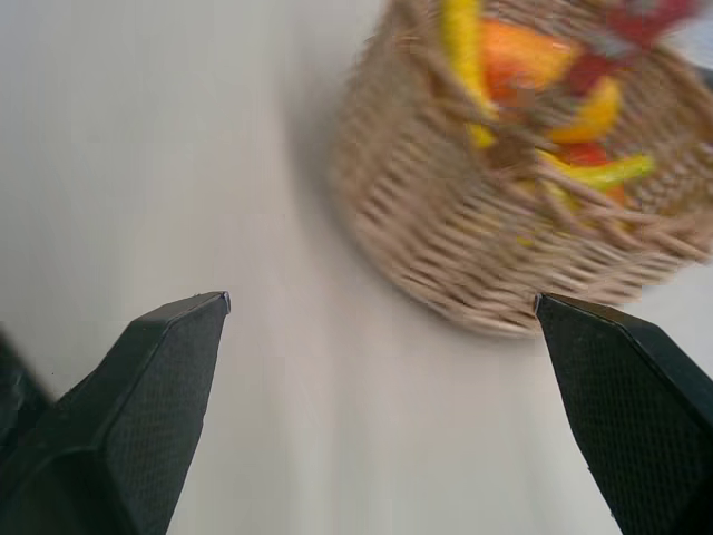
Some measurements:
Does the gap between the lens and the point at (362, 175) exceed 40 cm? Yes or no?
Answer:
No
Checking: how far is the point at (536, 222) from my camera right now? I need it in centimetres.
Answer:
16.1 cm
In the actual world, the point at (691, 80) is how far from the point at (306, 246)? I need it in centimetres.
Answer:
23.8 cm
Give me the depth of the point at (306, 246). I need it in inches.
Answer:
9.0 in
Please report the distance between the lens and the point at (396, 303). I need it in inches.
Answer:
8.9 in
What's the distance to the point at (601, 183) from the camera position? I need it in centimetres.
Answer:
22.0 cm
